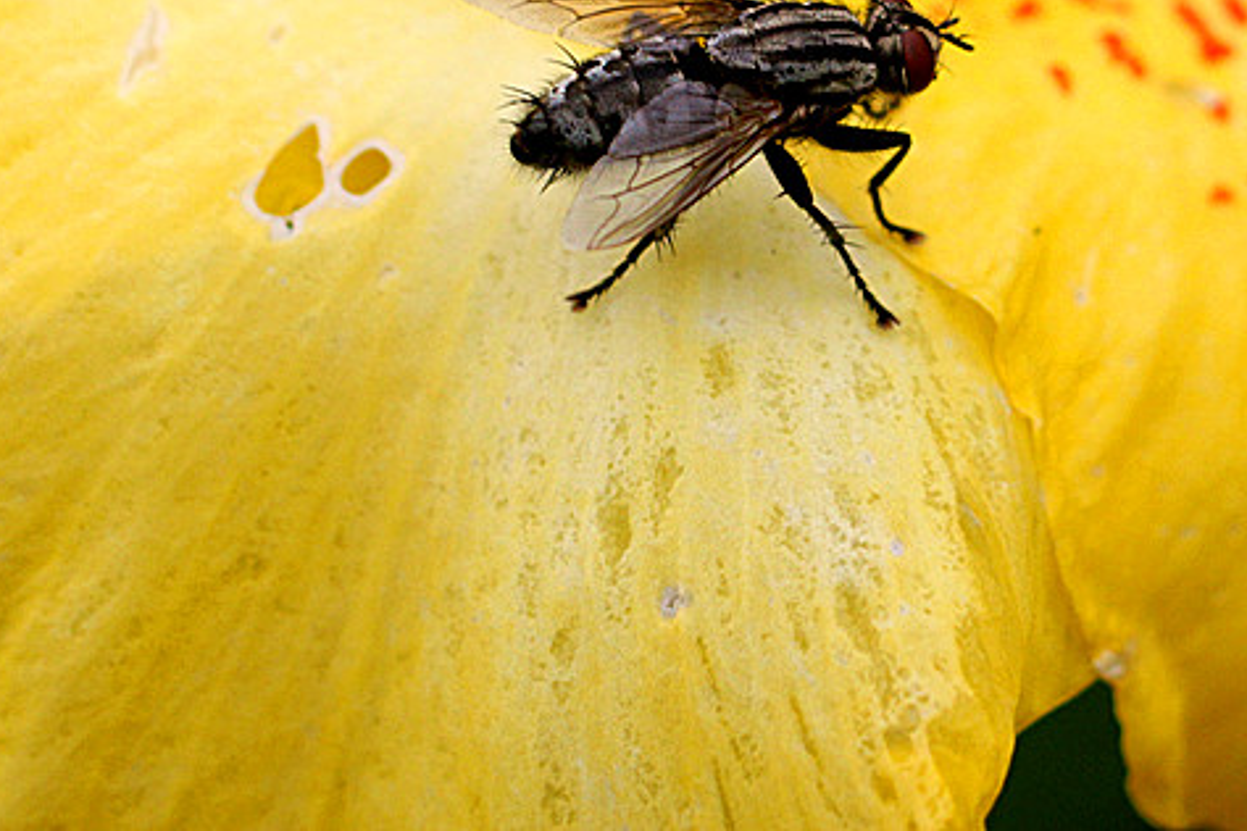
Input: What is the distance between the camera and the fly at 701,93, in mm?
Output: About 73 mm from the camera.
